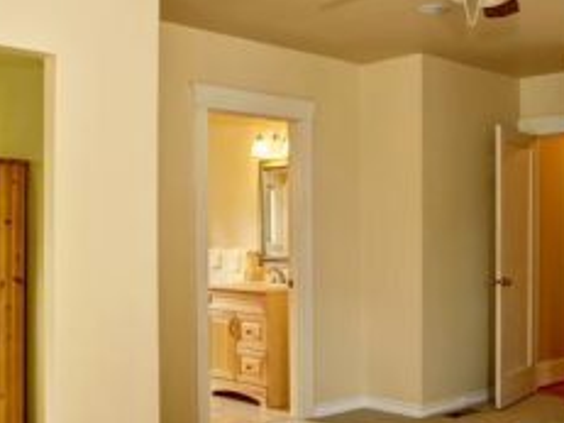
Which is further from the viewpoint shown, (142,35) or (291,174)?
(291,174)

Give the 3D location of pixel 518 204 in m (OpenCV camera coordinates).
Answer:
(1.75, -0.05, 6.09)

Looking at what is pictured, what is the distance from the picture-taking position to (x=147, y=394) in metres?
4.22

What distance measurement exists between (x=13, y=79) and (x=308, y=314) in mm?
2420

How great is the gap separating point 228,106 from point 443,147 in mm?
1569

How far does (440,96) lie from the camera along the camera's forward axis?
595 centimetres

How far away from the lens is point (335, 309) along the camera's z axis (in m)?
6.03

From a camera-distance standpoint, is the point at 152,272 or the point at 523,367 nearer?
the point at 152,272

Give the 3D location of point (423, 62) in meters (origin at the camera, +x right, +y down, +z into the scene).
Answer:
(0.99, -1.03, 5.82)

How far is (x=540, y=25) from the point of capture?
4948mm

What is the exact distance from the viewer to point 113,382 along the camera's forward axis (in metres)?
4.12

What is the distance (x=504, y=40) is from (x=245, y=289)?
2604 mm

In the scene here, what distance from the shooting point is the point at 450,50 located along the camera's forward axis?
18.6 ft

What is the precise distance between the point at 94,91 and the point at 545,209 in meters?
4.49

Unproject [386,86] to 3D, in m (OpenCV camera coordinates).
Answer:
(0.77, -0.89, 6.06)

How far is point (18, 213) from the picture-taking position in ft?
17.2

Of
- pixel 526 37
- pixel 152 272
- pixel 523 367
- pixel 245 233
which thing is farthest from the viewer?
pixel 245 233

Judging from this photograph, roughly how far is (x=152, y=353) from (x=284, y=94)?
7.30 feet

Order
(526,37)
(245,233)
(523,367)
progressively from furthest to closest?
1. (245,233)
2. (523,367)
3. (526,37)

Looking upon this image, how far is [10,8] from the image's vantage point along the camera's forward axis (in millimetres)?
3868

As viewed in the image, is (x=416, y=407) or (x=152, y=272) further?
(x=416, y=407)

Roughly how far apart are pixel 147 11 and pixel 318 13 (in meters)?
1.02

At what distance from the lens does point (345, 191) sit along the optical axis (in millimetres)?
6146
